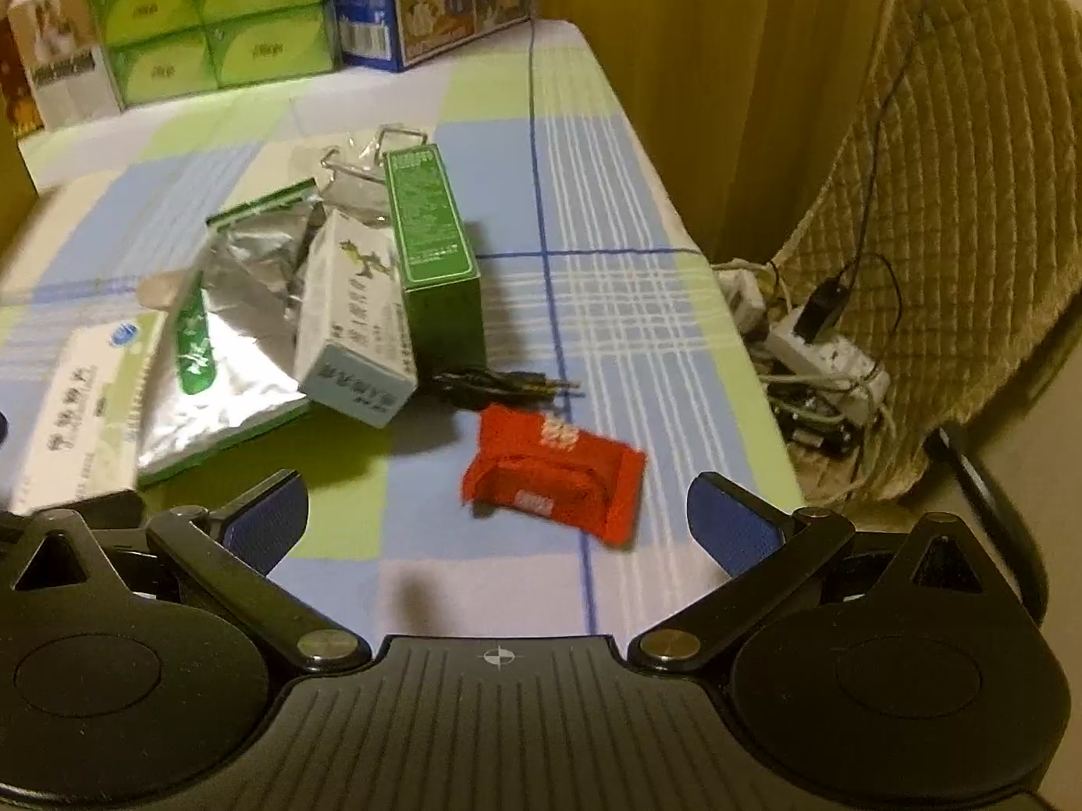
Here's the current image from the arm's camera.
Take the green box at (441, 280) as the reference point: in the frame, is the red snack packet up or down from it? Answer: down
Quick check: is the red snack packet less than 0.079 m wide? (Y/N) Answer: Y
